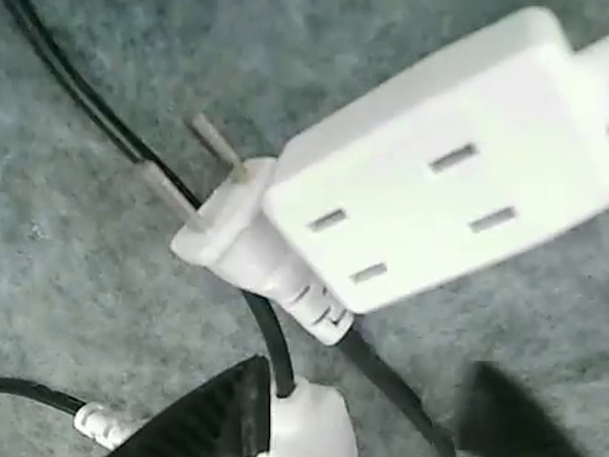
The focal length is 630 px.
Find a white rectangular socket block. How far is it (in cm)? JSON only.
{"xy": [480, 153], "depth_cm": 9.1}
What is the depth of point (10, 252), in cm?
15.1
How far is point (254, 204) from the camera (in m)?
0.11
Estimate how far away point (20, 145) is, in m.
0.13
